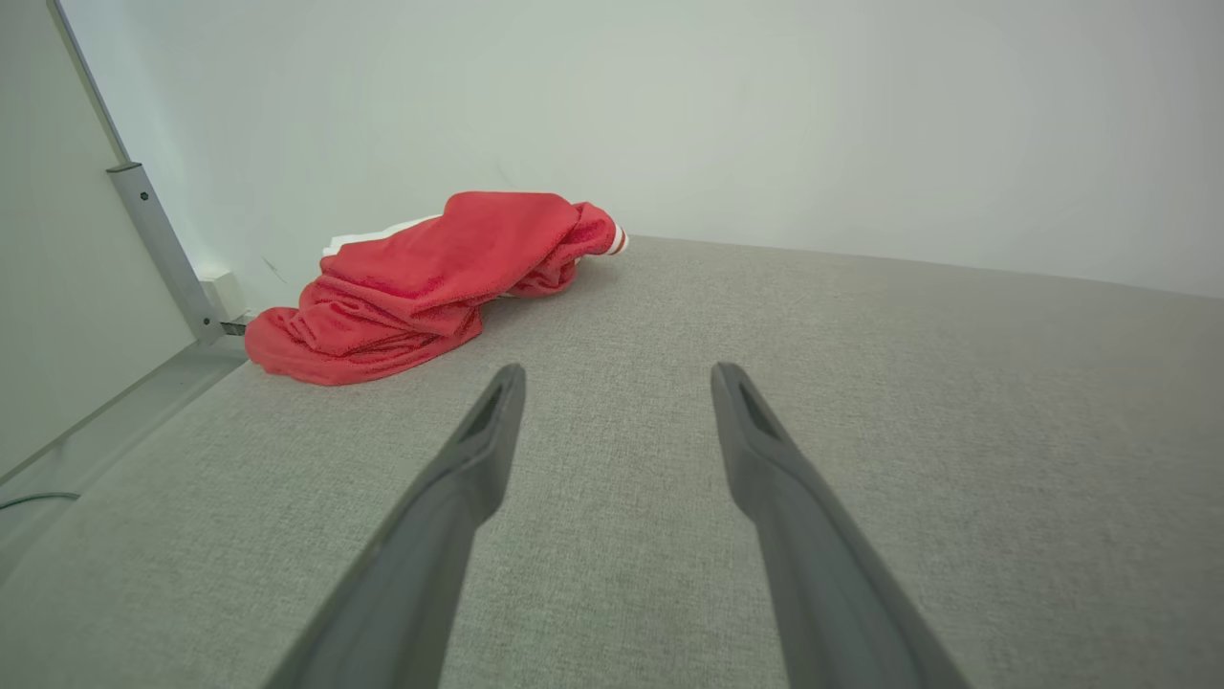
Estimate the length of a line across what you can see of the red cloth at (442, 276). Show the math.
Physical span ≈ 25.8 cm
Opposite edges: (256, 361), (596, 207)
Apparent span = √((596 - 256)² + (361 - 207)²) = 373 px
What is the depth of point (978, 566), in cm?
18.7
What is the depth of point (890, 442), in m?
0.236
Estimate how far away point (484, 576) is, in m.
0.189
